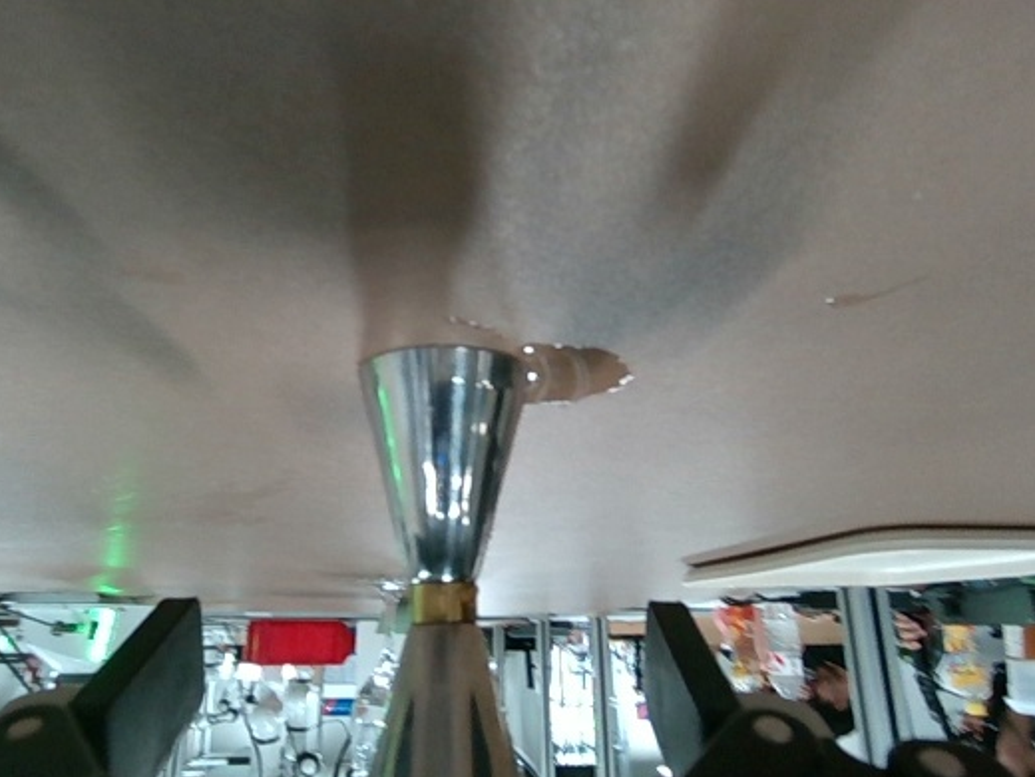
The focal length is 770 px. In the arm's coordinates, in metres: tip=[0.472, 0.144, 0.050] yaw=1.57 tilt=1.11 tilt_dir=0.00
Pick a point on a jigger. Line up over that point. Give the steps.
Jigger: pixel (440, 467)
Spot straight below the gripper: (423, 622)
Error right in the picture ≈ 0.005 m
Error up in the picture ≈ 0.014 m
Picture right, in the arm's axes = (cos(yaw), sin(yaw)) = (cos(1.57), sin(1.57)) = (0.001, 1.000)
Picture up, in the arm's axes = (-sin(yaw), cos(yaw)) = (-1.000, 0.001)
Move = error right × picture right + error up × picture up = 0.005 × (0.001, 1.000) + 0.014 × (-1.000, 0.001) = (-0.014, 0.005) m
Goal = tip + move = (0.472, 0.144) + (-0.014, 0.005) = (0.458, 0.149) m
Distance to move = √((-0.014)² + 0.005²) = 0.015 m
Lined up before moving (within 0.02 m)? 0.015 < 0.02, so yes
